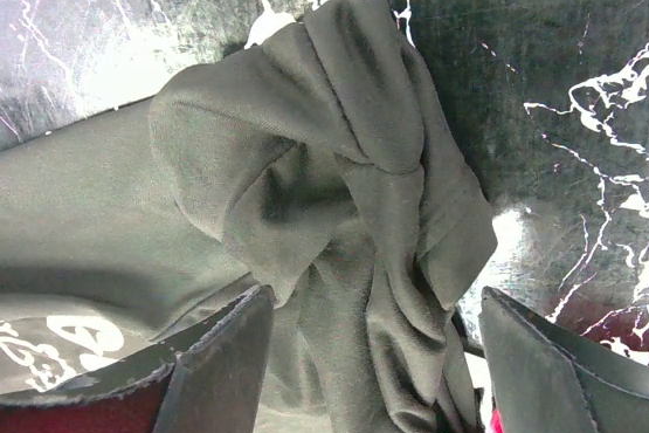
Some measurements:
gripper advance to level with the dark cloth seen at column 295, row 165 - 4 cm
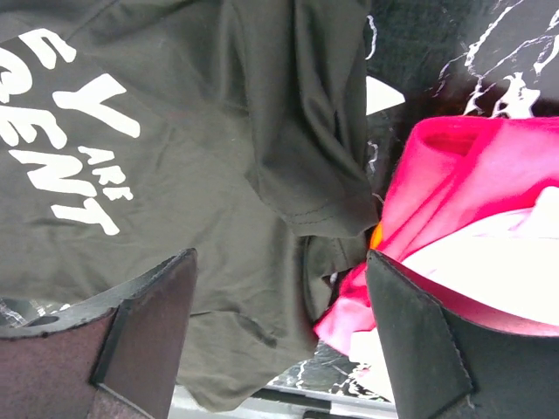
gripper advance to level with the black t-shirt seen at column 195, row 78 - 8 cm
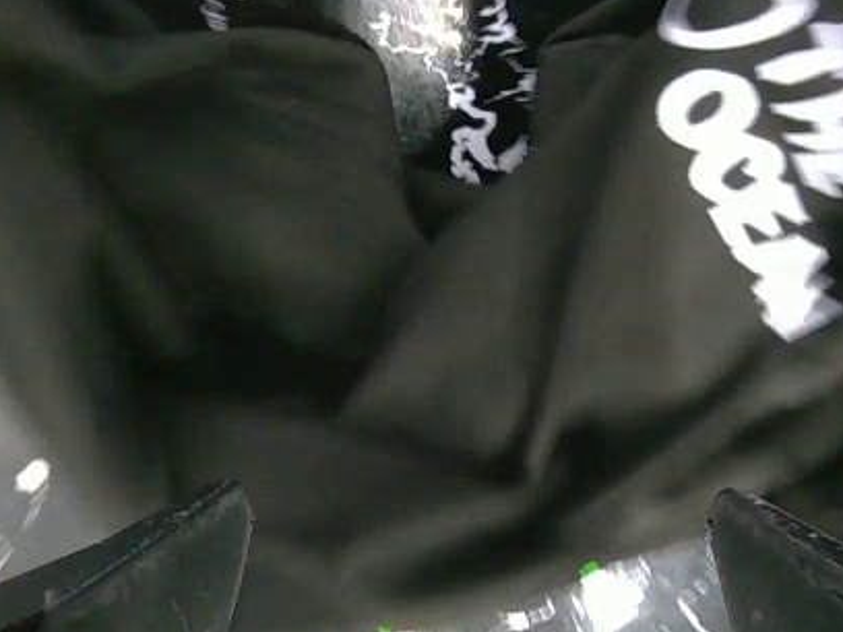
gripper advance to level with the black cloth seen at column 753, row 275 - 3 cm
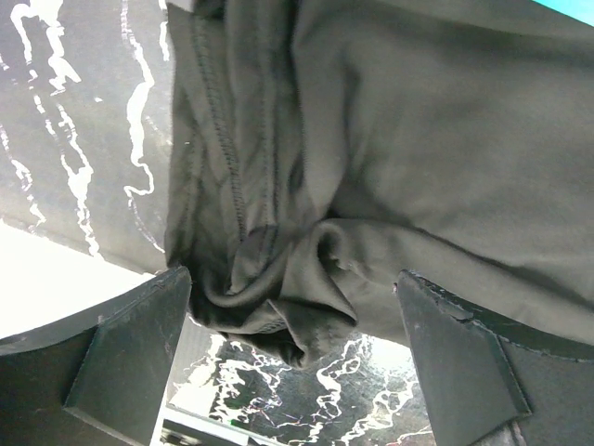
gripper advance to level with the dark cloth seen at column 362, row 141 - 5 cm
